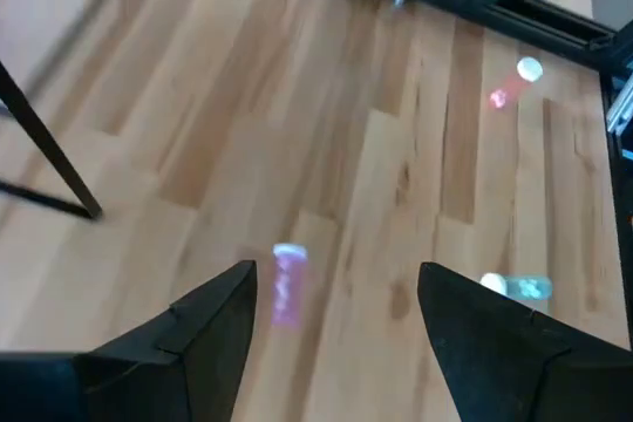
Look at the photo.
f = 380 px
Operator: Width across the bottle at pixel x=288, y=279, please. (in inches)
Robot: 1.0 inches
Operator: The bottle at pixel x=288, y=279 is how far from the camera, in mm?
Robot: 326 millimetres
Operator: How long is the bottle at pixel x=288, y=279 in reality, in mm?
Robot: 69 millimetres
